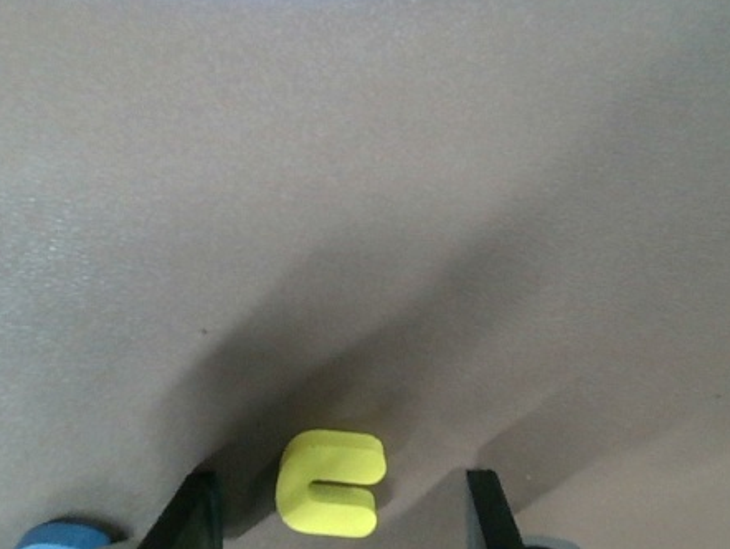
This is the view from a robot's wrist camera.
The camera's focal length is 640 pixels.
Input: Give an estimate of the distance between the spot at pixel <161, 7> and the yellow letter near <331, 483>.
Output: 11.1 cm
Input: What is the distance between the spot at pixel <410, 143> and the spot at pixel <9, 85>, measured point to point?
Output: 8.2 cm
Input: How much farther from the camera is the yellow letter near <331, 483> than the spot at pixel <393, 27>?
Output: 2.5 cm
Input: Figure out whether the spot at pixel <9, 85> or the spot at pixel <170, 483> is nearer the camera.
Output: the spot at pixel <9, 85>
